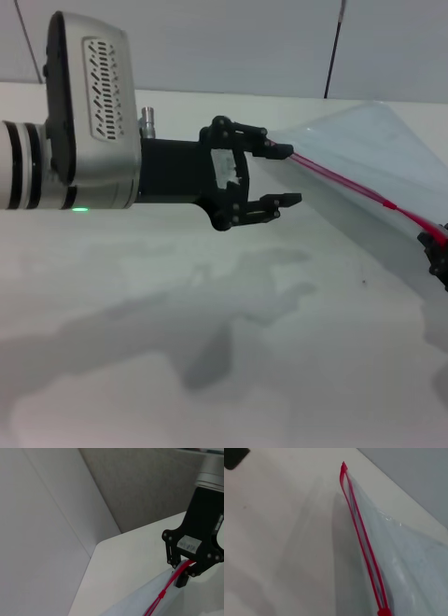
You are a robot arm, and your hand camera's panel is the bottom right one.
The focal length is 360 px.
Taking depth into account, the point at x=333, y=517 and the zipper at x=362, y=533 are 3 cm apart.
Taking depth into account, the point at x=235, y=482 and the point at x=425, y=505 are 23 cm apart.
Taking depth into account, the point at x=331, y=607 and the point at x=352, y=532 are 10 cm apart.
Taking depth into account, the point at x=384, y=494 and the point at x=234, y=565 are 21 cm apart.
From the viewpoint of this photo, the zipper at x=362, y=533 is 37 cm away.
